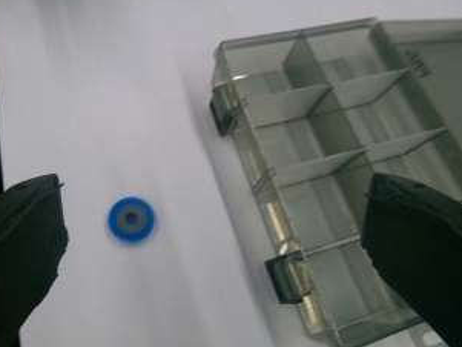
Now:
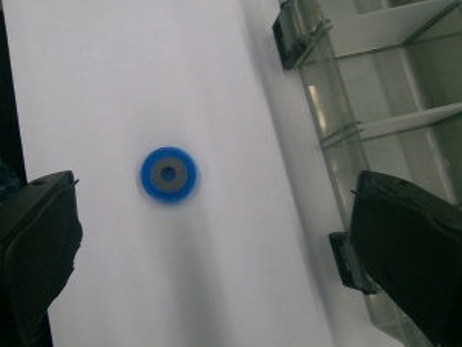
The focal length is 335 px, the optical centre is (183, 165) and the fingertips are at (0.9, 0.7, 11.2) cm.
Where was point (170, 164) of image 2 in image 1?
[132, 210]
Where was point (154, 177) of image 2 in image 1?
[119, 221]
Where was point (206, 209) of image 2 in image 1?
[164, 246]
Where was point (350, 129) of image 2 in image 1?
[269, 173]
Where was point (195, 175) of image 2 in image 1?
[153, 219]
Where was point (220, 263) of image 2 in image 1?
[177, 292]
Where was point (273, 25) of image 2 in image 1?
[209, 104]
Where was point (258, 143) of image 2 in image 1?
[204, 192]
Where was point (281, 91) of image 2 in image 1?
[219, 152]
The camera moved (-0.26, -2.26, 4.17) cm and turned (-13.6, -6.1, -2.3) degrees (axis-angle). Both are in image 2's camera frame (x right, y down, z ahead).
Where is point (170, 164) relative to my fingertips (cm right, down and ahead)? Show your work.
Match in image 1: (132, 210)
Lens distortion: small
With the camera's turn undone = (132, 210) rotated by (13.6, 6.1, 2.3) degrees = (168, 129)
Parallax in y = 129 − 164 = -35 px
Pixels from centre = 129 − 165 = -36 px
Depth = (focal length × move down − pixels from centre × move ahead) ÷ parallax = (335 × (-2.26) − (-36) × 4.17) ÷ (-35) = (-757.1 − (-150.12)) ÷ (-35) = -606.98 ÷ (-35) = 17.3 cm
Right of the camera = (x − centre x) × depth ÷ focal length = (170 − 183) × 17.3 ÷ 335 = -0.7 cm
Down from the camera = (y − centre y) × depth ÷ focal length = (164 − 165) × 17.3 ÷ 335 = -0.1 cm
Offset = (right, down, depth) − fingertips = (-0.7, -0.1, 17.3) − (0.9, 0.7, 11.2) = (-1.6, -0.8, 6.1) cm
Between the fingers? no
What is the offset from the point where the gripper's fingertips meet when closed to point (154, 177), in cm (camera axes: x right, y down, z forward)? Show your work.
Match in image 1: (119, 221)
Lens distortion: small
With the camera's turn undone = (119, 221) rotated by (13.6, 6.1, 2.3) degrees = (155, 139)
Parallax in y = 139 − 177 = -38 px
Pixels from centre = 139 − 165 = -26 px
Depth = (focal length × move down − pixels from centre × move ahead) ÷ parallax = (335 × (-2.26) − (-26) × 4.17) ÷ (-38) = (-757.1 − (-108.42)) ÷ (-38) = -648.68 ÷ (-38) = 17.1 cm
Right of the camera = (x − centre x) × depth ÷ focal length = (154 − 183) × 17.1 ÷ 335 = -1.5 cm
Down from the camera = (y − centre y) × depth ÷ focal length = (177 − 165) × 17.1 ÷ 335 = 0.6 cm
Offset = (right, down, depth) − fingertips = (-1.5, 0.6, 17.1) − (0.9, 0.7, 11.2) = (-2.4, -0.1, 5.9) cm
Between the fingers? no
